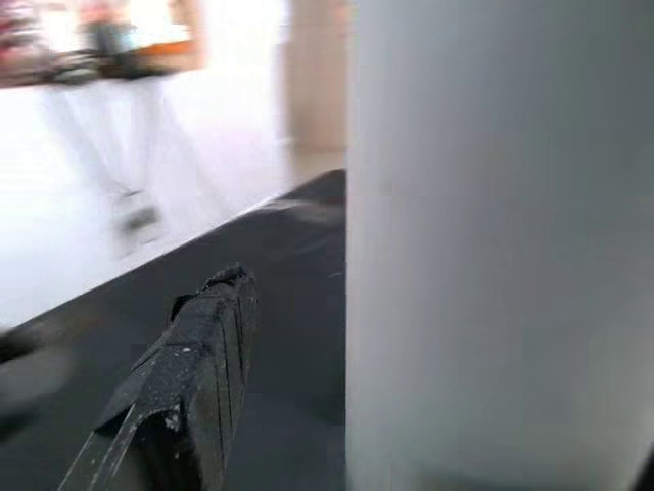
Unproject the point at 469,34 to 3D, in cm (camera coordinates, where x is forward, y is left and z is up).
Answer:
(4.5, -1.6, 2.3)

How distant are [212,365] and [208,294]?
21 millimetres

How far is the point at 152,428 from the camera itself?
0.194ft

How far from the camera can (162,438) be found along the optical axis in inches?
2.35

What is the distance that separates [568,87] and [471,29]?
0.47 inches

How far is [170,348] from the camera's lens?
0.070 m

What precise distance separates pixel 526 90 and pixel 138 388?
6.7 centimetres

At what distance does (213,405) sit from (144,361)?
1.5 cm

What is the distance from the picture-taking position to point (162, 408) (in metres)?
0.060

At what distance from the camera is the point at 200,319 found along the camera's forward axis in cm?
7.8

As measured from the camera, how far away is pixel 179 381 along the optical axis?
64 mm

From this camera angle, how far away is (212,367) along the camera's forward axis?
70 millimetres

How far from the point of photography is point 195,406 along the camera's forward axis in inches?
2.50

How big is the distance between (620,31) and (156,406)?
7.3 centimetres

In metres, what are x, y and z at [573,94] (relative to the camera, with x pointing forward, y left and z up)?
(0.042, -0.026, 0.015)

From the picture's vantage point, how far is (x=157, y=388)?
6.3 centimetres

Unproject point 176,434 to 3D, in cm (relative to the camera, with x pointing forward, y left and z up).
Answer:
(6.0, 2.2, -2.9)

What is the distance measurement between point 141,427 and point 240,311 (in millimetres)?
35
